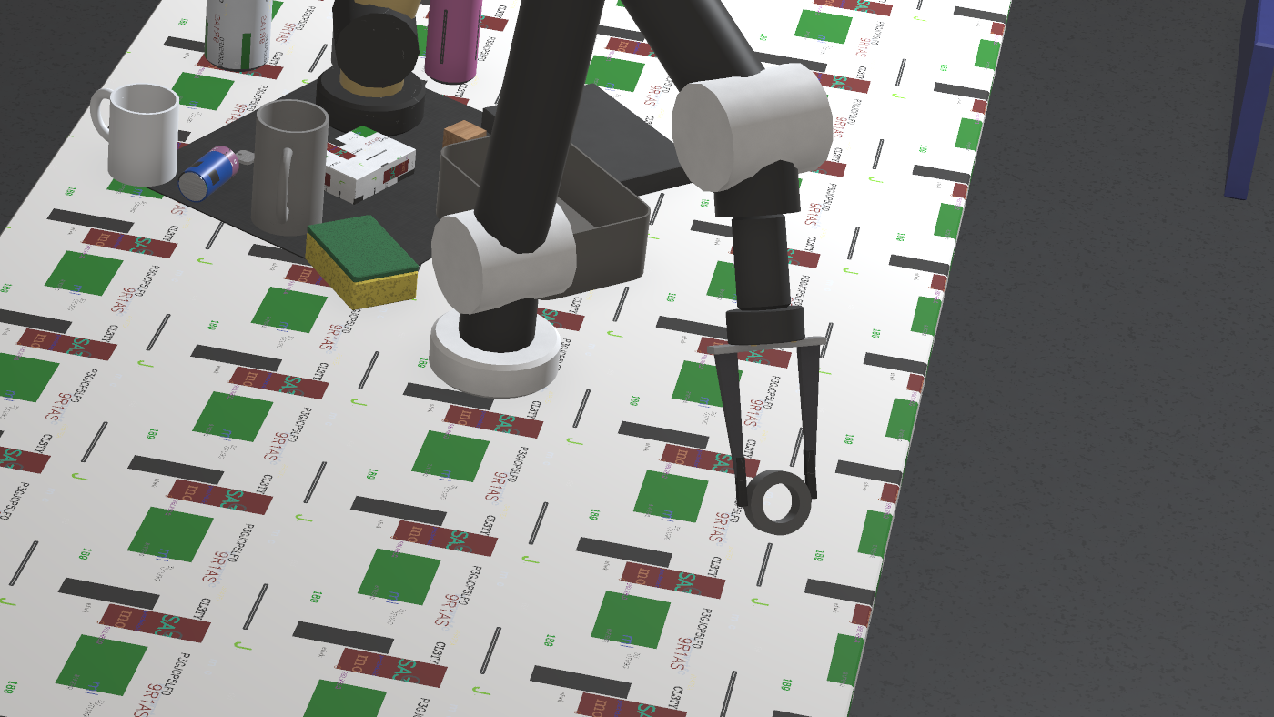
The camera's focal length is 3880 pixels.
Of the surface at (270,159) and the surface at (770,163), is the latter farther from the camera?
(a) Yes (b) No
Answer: b
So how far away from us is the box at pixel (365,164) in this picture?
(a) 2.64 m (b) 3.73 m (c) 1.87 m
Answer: b
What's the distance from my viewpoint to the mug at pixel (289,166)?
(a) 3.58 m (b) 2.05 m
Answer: a
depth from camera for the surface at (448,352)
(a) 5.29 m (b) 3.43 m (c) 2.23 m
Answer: b
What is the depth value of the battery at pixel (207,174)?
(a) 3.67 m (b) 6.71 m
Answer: a
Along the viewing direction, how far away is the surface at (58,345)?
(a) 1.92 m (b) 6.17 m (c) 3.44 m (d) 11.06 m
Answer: c
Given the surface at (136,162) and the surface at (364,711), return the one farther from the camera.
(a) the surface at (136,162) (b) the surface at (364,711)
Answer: a
